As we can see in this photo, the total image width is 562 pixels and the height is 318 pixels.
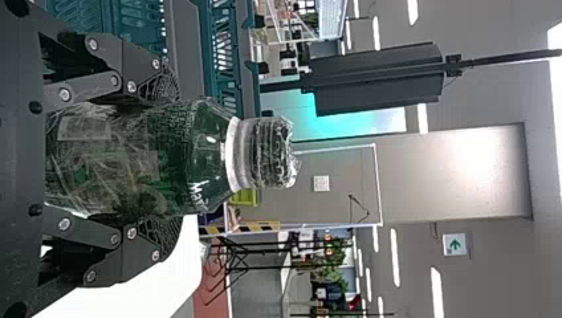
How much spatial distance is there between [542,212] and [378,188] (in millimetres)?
1127

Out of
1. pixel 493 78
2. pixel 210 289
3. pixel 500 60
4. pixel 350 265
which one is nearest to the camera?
pixel 500 60

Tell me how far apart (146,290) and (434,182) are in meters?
2.144

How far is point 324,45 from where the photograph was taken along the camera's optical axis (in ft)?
27.928

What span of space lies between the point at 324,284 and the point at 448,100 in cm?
482.9

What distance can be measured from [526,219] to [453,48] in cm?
188.8

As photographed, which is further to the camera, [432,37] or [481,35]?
[432,37]

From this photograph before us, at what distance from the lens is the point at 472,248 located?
2899 mm

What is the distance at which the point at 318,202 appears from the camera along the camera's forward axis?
232.1 cm

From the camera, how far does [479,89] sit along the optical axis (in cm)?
268.2

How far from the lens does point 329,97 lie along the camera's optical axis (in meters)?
1.628

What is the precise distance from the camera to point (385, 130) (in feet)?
7.540

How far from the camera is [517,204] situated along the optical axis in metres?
2.120

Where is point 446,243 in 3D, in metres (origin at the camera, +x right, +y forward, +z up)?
(1.715, 3.051, -0.912)

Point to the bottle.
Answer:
[179, 155]

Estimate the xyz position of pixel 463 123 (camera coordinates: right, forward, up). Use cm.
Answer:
(185.5, 298.0, 35.3)

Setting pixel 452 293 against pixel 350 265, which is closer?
pixel 452 293

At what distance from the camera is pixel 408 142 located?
223.4cm
